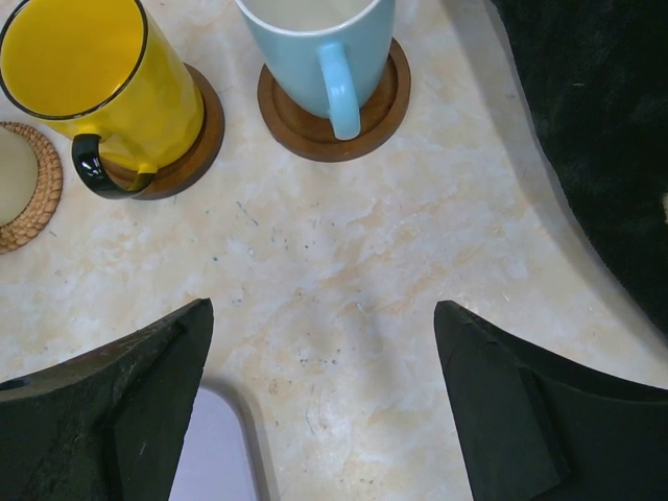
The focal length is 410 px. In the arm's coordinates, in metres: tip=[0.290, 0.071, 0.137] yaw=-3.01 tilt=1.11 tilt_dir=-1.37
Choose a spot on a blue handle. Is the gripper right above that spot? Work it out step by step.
Blue handle: at (339, 89)
Spot straight below the gripper: (354, 326)
Error right in the picture: about 0.004 m
Error up in the picture: about 0.100 m
Picture right, in the arm's axes = (cos(yaw), sin(yaw)) = (cos(-3.01), sin(-3.01)) = (-0.991, -0.131)
Picture up, in the arm's axes = (-sin(yaw), cos(yaw)) = (0.131, -0.991)
Move = error right * picture right + error up * picture up = 0.004 * (-0.991, -0.131) + 0.100 * (0.131, -0.991) = (0.009, -0.100) m
Target = tip + move = (0.290, 0.071) + (0.009, -0.100) = (0.299, -0.029) m
Distance to move = sqrt(0.009^2 + (-0.100)^2) = 0.100 m
Lined up (within 0.02 m)? 0.100 >= 0.02, so no
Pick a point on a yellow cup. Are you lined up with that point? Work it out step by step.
Yellow cup: at (99, 63)
Spot straight below the gripper: (354, 326)
Error right in the picture: about -0.164 m
Error up in the picture: about 0.172 m
Picture right, in the arm's axes = (cos(yaw), sin(yaw)) = (cos(-3.01), sin(-3.01)) = (-0.991, -0.131)
Picture up, in the arm's axes = (-sin(yaw), cos(yaw)) = (0.131, -0.991)
Move = error right * picture right + error up * picture up = -0.164 * (-0.991, -0.131) + 0.172 * (0.131, -0.991) = (0.185, -0.149) m
Target = tip + move = (0.290, 0.071) + (0.185, -0.149) = (0.475, -0.078) m
Distance to move = sqrt(0.185^2 + (-0.149)^2) = 0.238 m
Lined up (within 0.02 m)? 0.238 >= 0.02, so no
